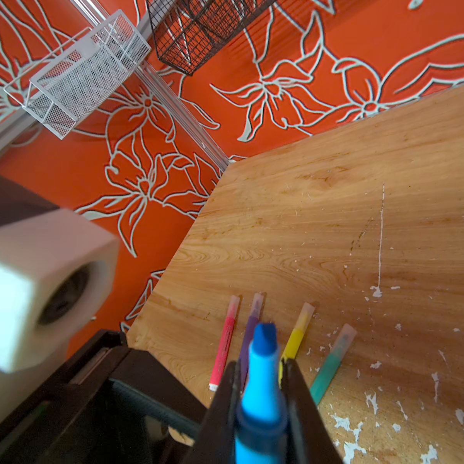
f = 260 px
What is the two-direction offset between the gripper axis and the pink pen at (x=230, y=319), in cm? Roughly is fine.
6 cm to the left / 23 cm down
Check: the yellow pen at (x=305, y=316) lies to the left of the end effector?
No
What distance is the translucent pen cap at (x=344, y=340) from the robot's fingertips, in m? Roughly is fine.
0.23 m
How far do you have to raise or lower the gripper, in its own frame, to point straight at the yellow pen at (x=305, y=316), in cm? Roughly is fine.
17 cm down
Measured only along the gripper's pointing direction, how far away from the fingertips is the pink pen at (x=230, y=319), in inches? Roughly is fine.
10 in
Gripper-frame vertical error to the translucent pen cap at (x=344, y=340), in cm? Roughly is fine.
15 cm down
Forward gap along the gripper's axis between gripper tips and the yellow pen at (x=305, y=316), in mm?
199 mm
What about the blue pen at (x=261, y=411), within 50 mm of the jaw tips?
Yes
